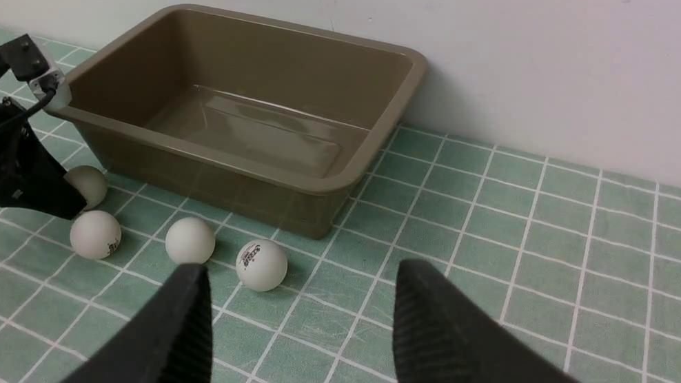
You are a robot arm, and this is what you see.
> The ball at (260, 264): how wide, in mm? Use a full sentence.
For the ball at (260, 264), the width is 39 mm.
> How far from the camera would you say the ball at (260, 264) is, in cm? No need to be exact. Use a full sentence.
From the viewpoint of this photo, the ball at (260, 264) is 48 cm away.
